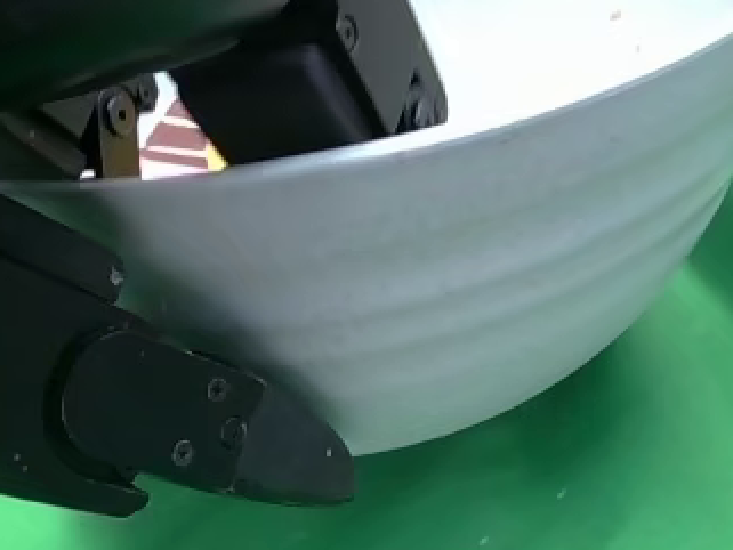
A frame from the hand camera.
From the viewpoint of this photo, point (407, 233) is 111 mm away.
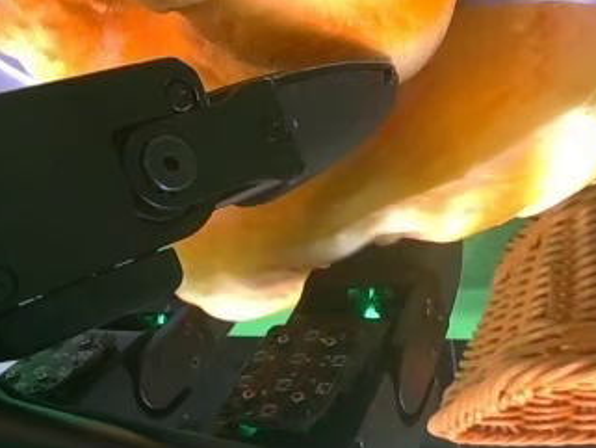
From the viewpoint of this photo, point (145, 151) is 82 mm away.
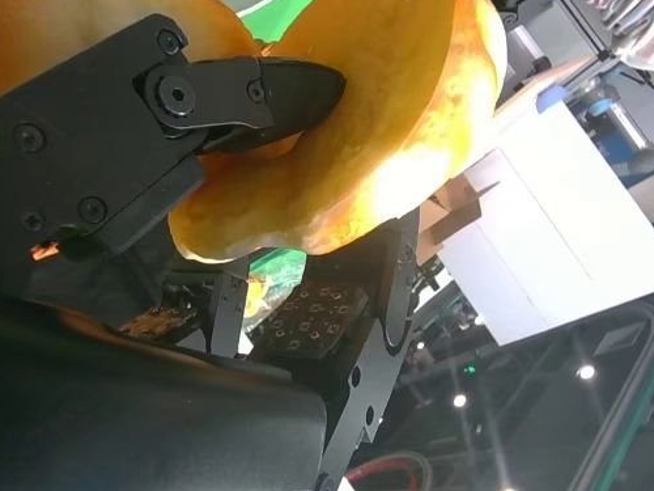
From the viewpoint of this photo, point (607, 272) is 2371 mm away.
